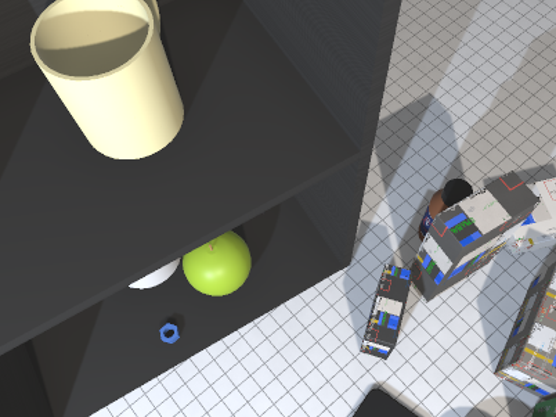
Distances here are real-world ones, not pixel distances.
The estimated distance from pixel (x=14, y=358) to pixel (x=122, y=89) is fourteen inches.
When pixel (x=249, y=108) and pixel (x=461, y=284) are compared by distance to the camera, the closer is pixel (x=249, y=108).
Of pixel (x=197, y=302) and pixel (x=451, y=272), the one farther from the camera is pixel (x=197, y=302).
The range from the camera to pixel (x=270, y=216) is twenty-six inches.
